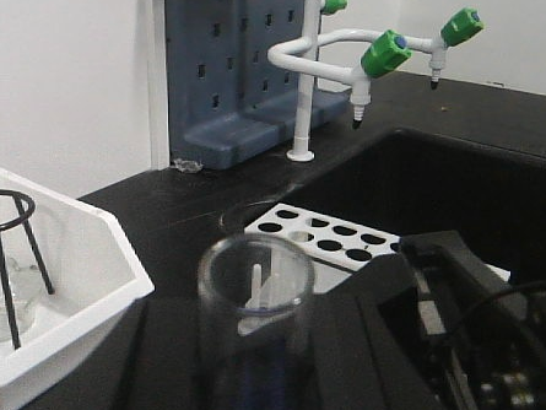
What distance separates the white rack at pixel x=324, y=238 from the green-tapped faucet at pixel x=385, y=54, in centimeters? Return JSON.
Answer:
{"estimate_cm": 25.9}
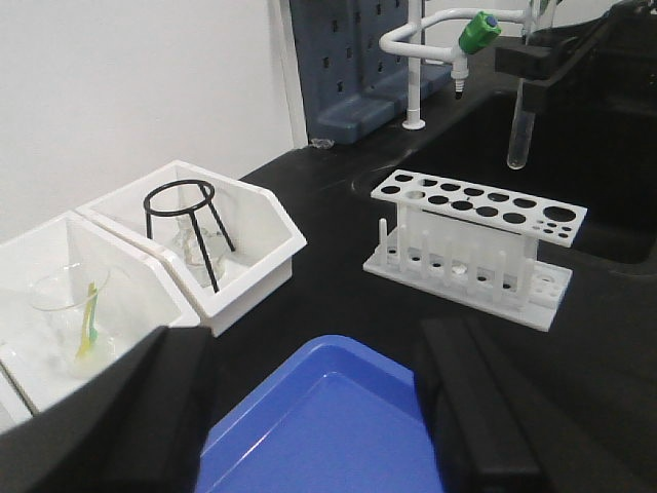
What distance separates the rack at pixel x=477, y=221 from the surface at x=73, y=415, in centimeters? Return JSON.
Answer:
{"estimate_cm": 50.7}
